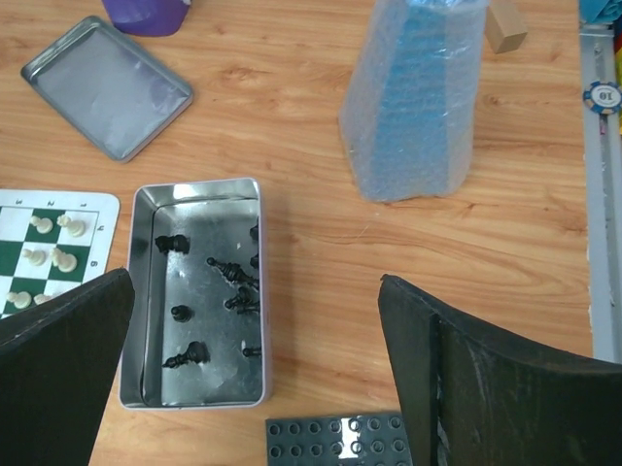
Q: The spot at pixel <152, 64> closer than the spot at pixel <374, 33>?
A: no
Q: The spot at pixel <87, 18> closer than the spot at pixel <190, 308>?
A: no
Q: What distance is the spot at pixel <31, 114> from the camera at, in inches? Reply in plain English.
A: The distance from the camera to the spot at pixel <31, 114> is 17.8 inches.
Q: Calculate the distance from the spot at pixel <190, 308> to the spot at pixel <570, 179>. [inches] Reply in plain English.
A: distance from the spot at pixel <190, 308> to the spot at pixel <570, 179> is roughly 14.8 inches
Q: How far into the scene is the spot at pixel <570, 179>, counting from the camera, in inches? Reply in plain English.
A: Looking through the camera, the spot at pixel <570, 179> is about 16.4 inches away.
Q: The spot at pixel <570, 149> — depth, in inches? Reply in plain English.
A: The estimated depth of the spot at pixel <570, 149> from the camera is 16.8 inches.
